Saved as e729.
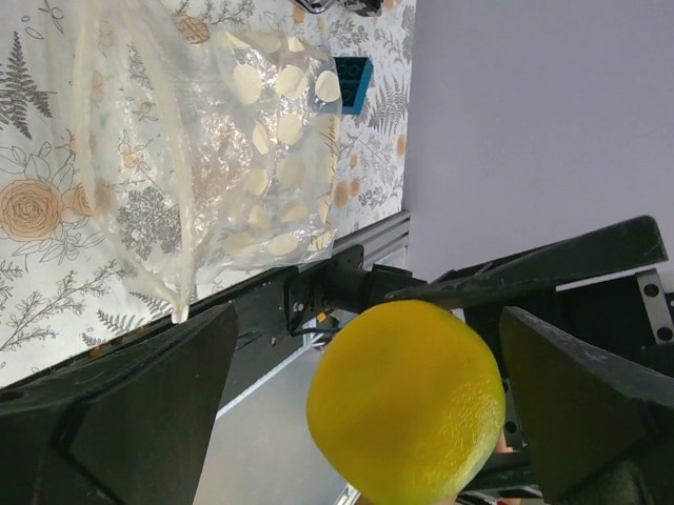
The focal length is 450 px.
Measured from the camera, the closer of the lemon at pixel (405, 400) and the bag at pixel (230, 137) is the lemon.
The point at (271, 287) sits 54.4 cm from the camera.
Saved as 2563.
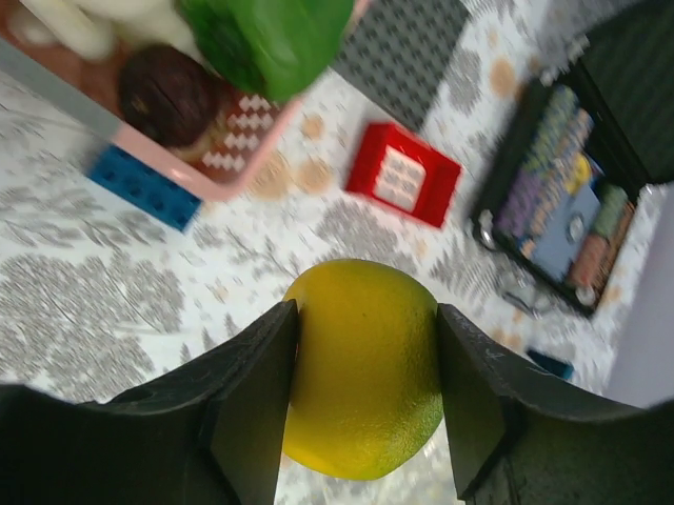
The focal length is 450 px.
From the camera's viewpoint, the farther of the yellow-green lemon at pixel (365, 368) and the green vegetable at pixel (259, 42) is the green vegetable.
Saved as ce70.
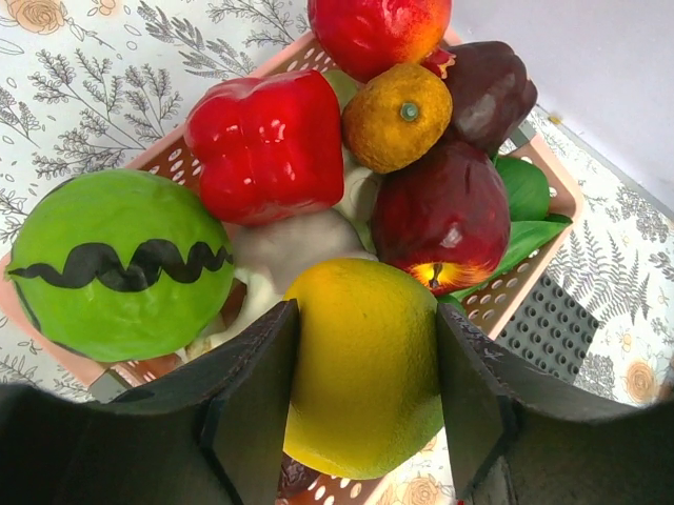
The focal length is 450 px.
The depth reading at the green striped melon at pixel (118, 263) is 16.3 cm.
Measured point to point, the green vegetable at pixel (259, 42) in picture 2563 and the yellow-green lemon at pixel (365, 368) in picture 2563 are 16.6 cm apart.
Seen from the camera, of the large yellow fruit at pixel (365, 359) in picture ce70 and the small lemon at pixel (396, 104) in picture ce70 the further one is the small lemon.
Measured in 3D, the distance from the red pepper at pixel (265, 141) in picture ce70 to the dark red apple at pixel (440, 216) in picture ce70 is 8.5 cm.
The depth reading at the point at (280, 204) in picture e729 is 43.3 cm.
